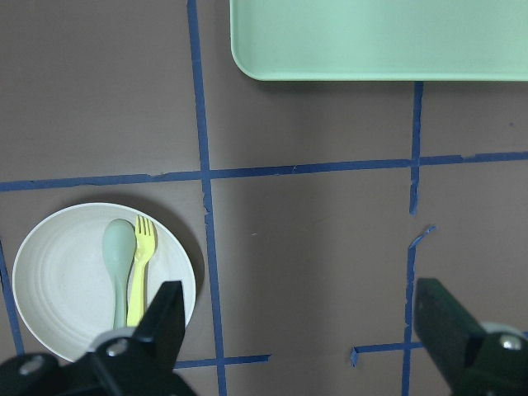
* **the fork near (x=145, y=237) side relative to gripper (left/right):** left
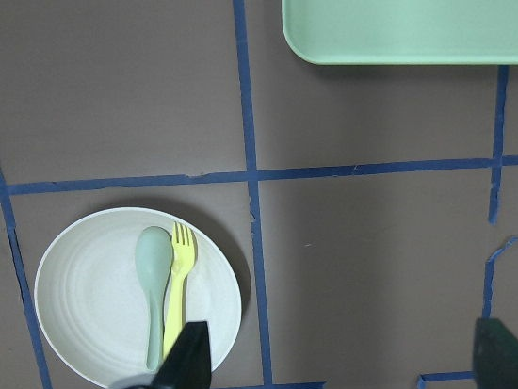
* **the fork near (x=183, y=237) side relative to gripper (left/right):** left
